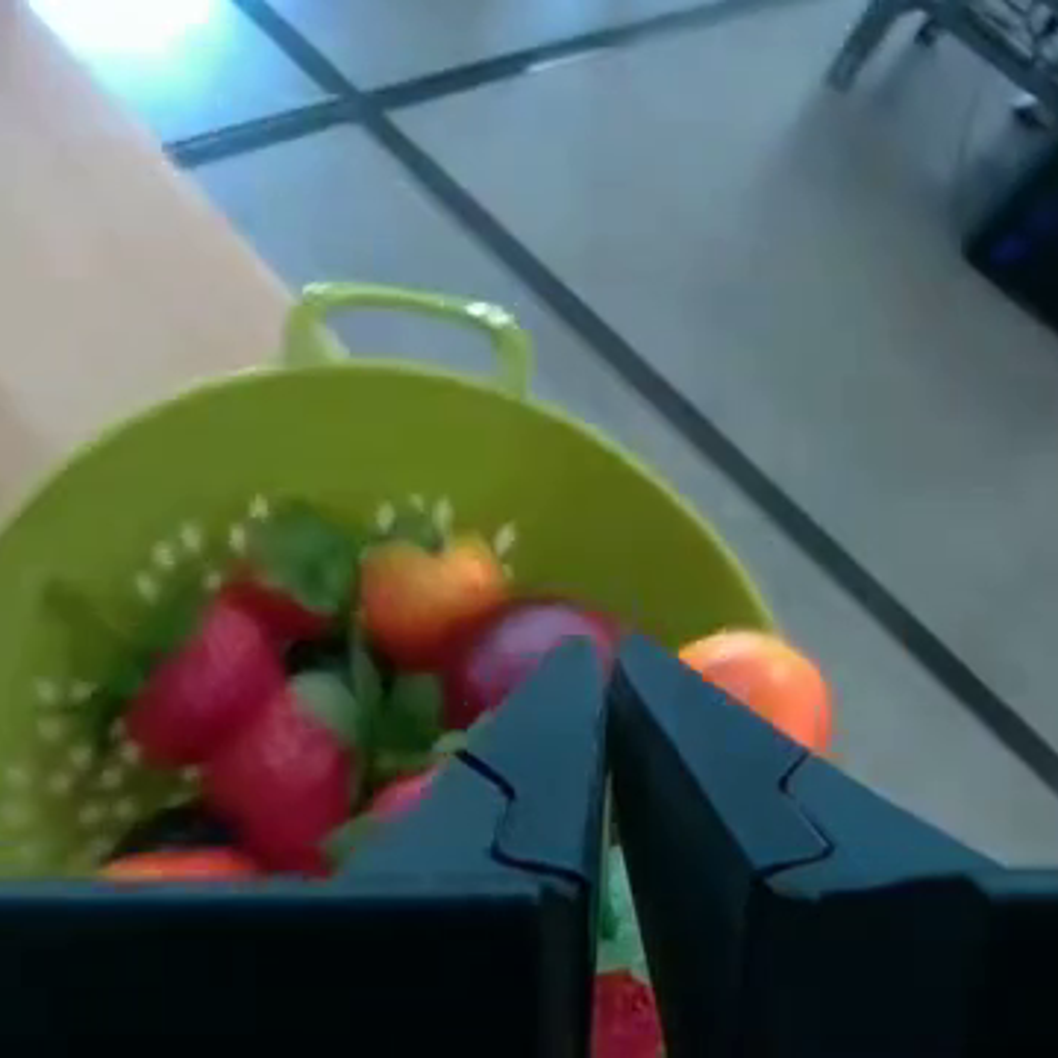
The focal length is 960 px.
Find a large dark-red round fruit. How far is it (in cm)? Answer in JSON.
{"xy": [527, 630], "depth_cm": 17.9}
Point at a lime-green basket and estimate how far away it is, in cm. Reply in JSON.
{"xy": [371, 439], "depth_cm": 20.4}
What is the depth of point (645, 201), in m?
2.076
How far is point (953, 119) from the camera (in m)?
2.776
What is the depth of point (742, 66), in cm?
253.8
